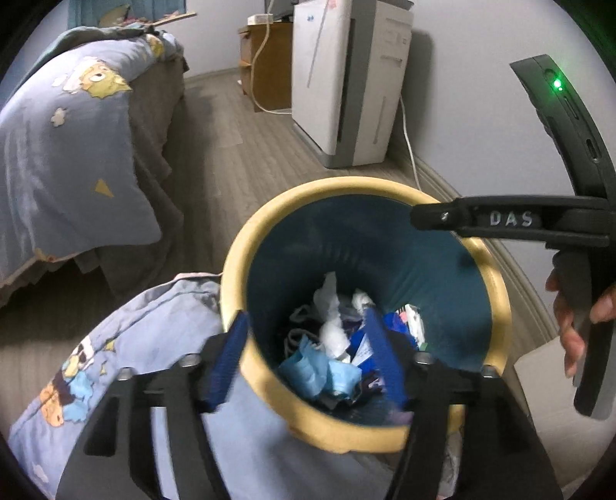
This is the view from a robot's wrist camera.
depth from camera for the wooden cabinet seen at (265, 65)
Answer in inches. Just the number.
34
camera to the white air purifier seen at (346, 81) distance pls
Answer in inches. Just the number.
20
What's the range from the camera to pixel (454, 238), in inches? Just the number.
9
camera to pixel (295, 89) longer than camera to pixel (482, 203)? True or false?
true
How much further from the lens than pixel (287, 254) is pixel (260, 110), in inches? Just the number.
32
